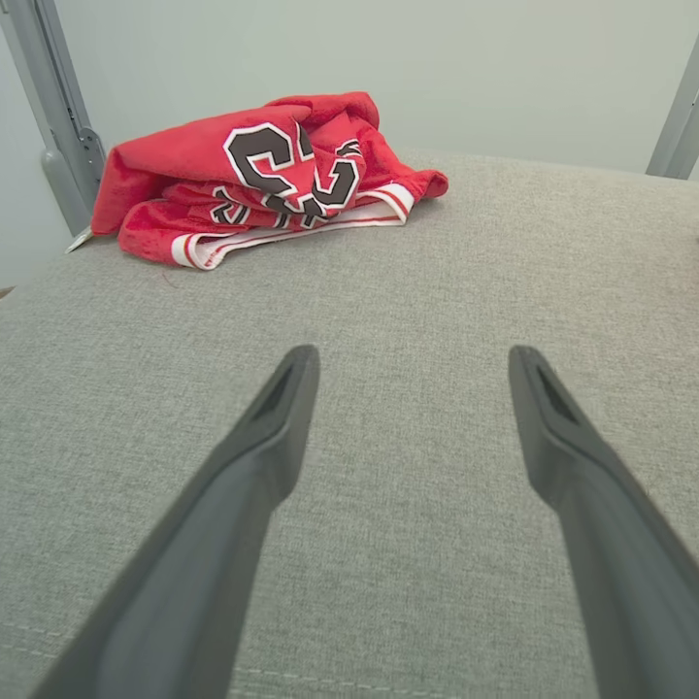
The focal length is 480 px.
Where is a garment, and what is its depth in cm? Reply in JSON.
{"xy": [271, 173], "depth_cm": 30.1}
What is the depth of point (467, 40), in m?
0.694
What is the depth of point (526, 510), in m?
0.204
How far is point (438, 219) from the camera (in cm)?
36.1
